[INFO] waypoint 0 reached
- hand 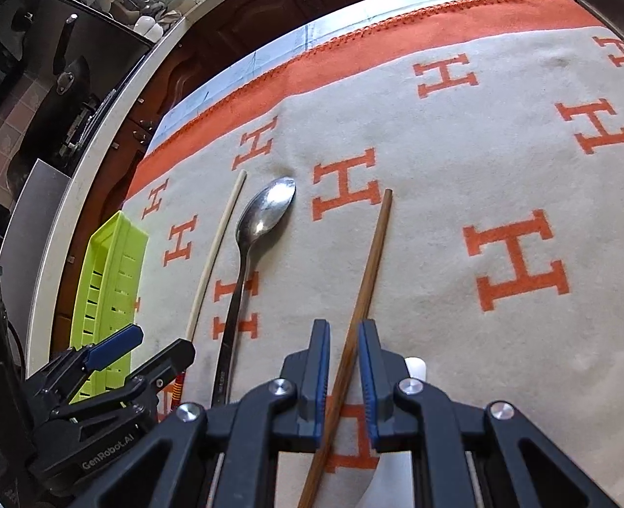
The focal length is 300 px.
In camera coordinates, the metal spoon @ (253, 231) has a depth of 8.0 inches.
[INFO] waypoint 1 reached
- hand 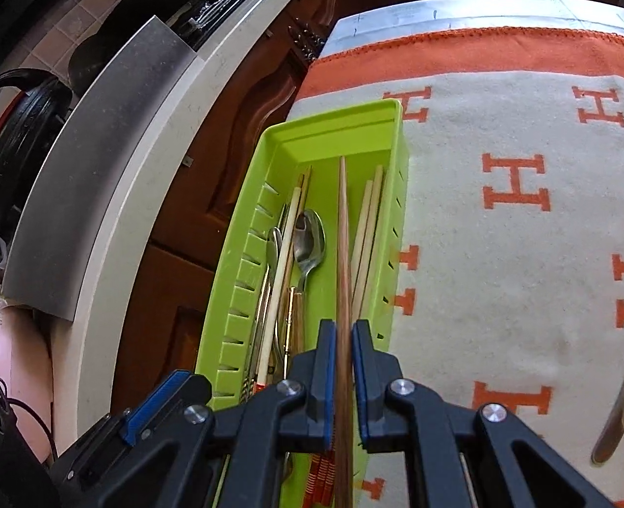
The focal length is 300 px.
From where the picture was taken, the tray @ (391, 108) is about 7.1 inches away.
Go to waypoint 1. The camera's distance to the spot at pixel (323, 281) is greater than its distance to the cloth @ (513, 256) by 2.4 inches.
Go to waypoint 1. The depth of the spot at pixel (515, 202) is 6.1 inches.
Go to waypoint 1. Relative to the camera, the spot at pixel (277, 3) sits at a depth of 12.9 inches.
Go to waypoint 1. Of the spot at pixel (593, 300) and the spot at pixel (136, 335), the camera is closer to the spot at pixel (593, 300).
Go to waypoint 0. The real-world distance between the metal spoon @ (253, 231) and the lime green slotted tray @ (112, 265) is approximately 7.3 inches.
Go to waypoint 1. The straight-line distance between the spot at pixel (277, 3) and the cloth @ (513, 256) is 17.6 inches.
